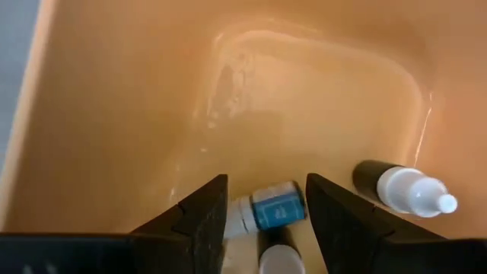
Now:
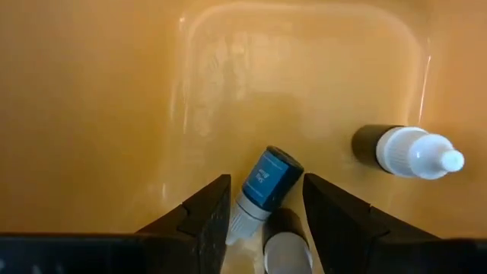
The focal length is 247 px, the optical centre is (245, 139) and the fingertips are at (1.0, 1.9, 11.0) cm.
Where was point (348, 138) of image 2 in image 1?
[349, 169]
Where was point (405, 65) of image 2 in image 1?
[407, 112]
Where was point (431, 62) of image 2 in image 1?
[430, 114]
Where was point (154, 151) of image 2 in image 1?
[167, 155]
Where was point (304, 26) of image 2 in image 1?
[318, 59]
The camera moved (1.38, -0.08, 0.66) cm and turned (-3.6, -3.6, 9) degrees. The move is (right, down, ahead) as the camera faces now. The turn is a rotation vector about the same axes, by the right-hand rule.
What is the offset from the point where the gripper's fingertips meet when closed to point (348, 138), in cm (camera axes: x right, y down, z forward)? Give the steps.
Same point in image 1: (349, 169)
Lens distortion: small
With the camera's turn undone = (349, 169) rotated by (3.6, 3.6, -9) degrees = (370, 136)
Disparity in x = 370 − 348 = 22 px
Pixels from centre = 370 − 245 = 125 px
Depth = (focal length × move right − pixels from centre × move ahead) ÷ disparity = (247 × 1.38 − 125 × 0.66) ÷ 22 = (340.86 − 82.5) ÷ 22 = 258.36 ÷ 22 = 11.7 cm
Right of the camera = (x − centre x) × depth ÷ focal length = (348 − 245) × 11.7 ÷ 247 = 4.9 cm
Down from the camera = (y − centre y) × depth ÷ focal length = (138 − 139) × 11.7 ÷ 247 = 0.0 cm
Offset = (right, down, depth) − fingertips = (4.9, 0.0, 11.7) − (1.0, 1.9, 11.0) = (3.9, -1.9, 0.7) cm
Between the fingers? maybe
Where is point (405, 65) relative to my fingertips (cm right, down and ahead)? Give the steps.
Same point in image 1: (407, 112)
Lens distortion: small
With the camera's turn undone = (407, 112) rotated by (3.6, 3.6, -9) degrees = (424, 67)
Disparity in x = 424 − 405 = 19 px
Pixels from centre = 424 − 245 = 179 px
Depth = (focal length × move right − pixels from centre × move ahead) ÷ disparity = (247 × 1.38 − 179 × 0.66) ÷ 19 = (340.86 − 118.14) ÷ 19 = 222.72 ÷ 19 = 11.7 cm
Right of the camera = (x − centre x) × depth ÷ focal length = (405 − 245) × 11.7 ÷ 247 = 7.6 cm
Down from the camera = (y − centre y) × depth ÷ focal length = (65 − 139) × 11.7 ÷ 247 = -3.5 cm
Offset = (right, down, depth) − fingertips = (7.6, -3.5, 11.7) − (1.0, 1.9, 11.0) = (6.6, -5.4, 0.7) cm
Between the fingers? no
